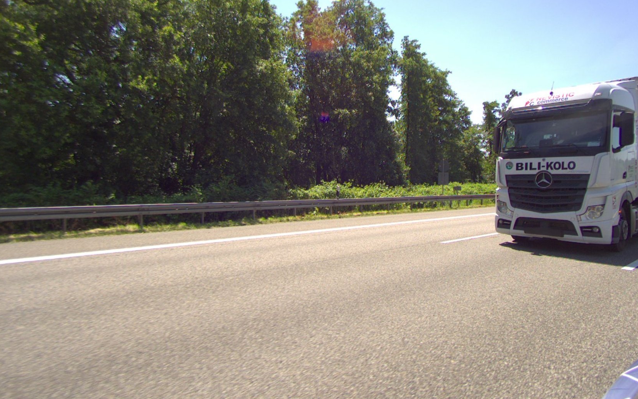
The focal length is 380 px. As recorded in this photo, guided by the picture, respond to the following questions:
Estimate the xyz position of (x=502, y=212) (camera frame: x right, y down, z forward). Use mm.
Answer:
(4612, 312, 9568)

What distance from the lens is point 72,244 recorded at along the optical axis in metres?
9.18

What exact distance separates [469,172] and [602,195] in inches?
2216

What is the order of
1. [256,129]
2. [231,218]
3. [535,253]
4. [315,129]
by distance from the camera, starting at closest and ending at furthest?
[535,253] → [231,218] → [256,129] → [315,129]

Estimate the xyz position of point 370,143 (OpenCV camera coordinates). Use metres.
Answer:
(3.81, -4.00, 28.14)

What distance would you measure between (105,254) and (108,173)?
934cm

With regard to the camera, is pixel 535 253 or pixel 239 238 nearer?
pixel 535 253

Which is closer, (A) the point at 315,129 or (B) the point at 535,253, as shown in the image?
(B) the point at 535,253

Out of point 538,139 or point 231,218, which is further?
point 231,218

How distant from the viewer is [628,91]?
8.42 metres

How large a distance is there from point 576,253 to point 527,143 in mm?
3388

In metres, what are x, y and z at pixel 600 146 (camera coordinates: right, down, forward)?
(5.93, -1.07, 7.91)

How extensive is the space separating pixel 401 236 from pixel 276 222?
5.41 m

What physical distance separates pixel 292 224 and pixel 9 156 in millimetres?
10529

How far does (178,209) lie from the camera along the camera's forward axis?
1257cm

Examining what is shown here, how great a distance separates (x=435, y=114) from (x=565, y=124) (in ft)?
145

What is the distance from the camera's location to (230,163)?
18.5 meters

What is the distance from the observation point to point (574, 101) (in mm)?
8404

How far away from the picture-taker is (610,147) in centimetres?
778

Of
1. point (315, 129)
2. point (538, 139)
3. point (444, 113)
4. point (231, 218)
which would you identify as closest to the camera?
point (538, 139)

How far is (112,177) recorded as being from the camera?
17821mm

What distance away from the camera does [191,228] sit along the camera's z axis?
1208 centimetres

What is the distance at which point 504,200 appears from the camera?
9.64 m
